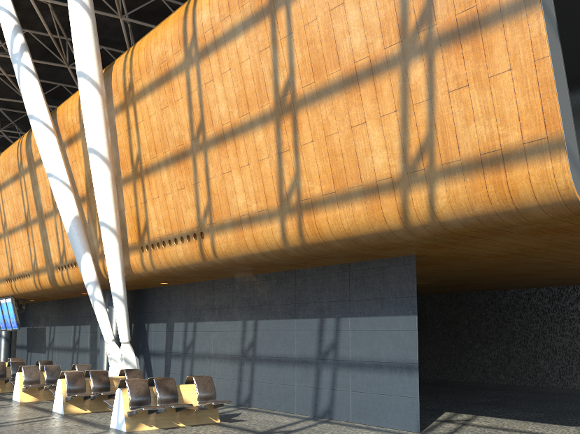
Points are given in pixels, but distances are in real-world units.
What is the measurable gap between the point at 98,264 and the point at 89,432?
7.12 metres

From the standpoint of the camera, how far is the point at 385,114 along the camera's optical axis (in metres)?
8.71

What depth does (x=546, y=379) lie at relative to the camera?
63.5 feet

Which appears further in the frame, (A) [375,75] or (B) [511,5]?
(A) [375,75]

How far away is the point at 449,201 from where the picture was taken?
809 cm

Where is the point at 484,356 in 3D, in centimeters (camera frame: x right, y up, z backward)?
(676, -484, -2114)

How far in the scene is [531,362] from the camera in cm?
1980

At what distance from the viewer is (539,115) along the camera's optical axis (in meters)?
7.06

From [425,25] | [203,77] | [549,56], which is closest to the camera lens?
[549,56]

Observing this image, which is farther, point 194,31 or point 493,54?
point 194,31

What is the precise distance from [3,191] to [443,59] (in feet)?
61.0

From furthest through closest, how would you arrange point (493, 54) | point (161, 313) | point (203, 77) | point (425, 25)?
point (161, 313)
point (203, 77)
point (425, 25)
point (493, 54)

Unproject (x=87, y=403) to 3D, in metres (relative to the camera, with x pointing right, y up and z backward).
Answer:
(-4.32, -3.99, -12.89)

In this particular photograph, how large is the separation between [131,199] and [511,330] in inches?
523

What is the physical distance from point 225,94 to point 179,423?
6027mm

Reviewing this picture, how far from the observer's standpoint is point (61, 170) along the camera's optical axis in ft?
54.7

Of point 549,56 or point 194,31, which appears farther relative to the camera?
point 194,31

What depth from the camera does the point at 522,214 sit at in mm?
7525

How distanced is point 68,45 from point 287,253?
2917 cm

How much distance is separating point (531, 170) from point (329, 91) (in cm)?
342

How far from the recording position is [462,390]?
714 inches

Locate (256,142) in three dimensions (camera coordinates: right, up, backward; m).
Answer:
(-0.59, 1.30, -10.92)

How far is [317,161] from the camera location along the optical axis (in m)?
9.83
